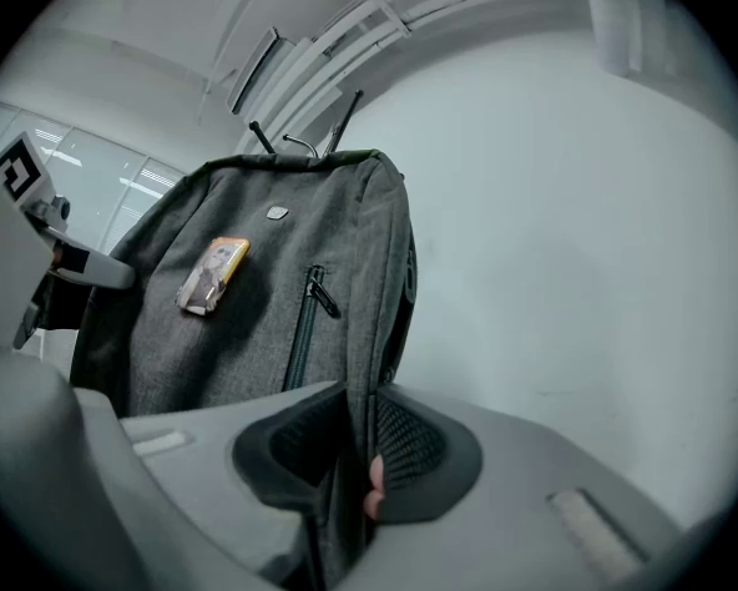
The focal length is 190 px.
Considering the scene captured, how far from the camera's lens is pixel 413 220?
50.0cm

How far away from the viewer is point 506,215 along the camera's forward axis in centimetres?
33.8

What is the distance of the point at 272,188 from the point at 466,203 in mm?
426

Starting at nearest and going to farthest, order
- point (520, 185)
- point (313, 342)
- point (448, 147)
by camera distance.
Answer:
point (313, 342) < point (520, 185) < point (448, 147)

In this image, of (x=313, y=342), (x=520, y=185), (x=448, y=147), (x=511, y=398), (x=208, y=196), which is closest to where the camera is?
(x=313, y=342)

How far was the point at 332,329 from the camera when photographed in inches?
5.11

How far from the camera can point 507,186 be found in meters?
0.342

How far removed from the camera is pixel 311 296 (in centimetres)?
13.8

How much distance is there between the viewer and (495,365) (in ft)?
0.979

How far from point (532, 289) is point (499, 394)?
199 millimetres

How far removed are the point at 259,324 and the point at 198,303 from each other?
0.066 m

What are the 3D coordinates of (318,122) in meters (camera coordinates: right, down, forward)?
(-0.482, -1.677, 1.393)

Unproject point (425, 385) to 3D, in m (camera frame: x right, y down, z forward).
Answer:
(0.121, 0.193, 0.373)

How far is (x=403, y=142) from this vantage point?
61.5cm

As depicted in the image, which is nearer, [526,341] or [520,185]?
[526,341]

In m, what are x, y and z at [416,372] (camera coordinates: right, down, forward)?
(0.106, 0.169, 0.393)

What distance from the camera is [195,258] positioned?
151mm

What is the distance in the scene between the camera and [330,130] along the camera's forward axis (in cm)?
125.1

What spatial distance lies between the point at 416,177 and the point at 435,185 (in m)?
0.086

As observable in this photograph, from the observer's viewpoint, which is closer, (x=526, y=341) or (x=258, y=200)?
(x=258, y=200)

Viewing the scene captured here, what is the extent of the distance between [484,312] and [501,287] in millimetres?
60

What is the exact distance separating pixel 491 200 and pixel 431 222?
157mm

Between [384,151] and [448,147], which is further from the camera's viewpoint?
[384,151]
